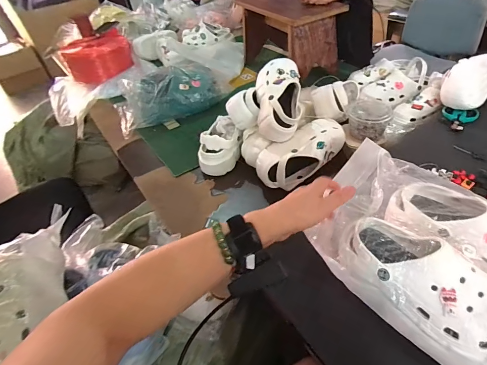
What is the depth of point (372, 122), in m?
0.793
